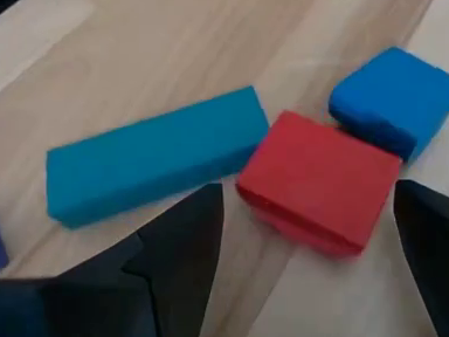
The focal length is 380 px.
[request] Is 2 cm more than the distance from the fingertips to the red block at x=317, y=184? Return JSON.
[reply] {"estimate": true}
